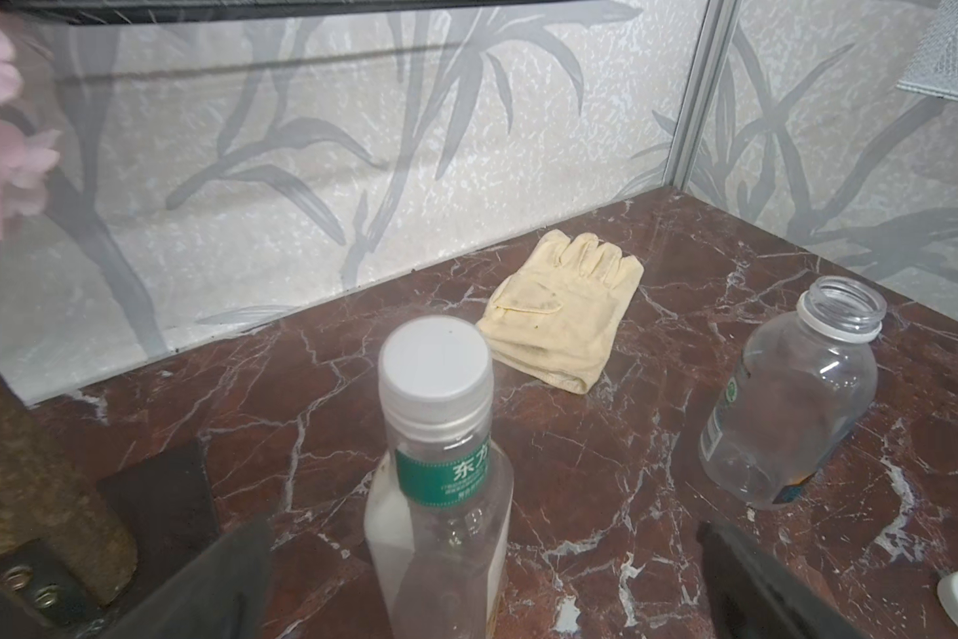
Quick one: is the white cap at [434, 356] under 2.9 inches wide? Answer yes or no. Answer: Yes
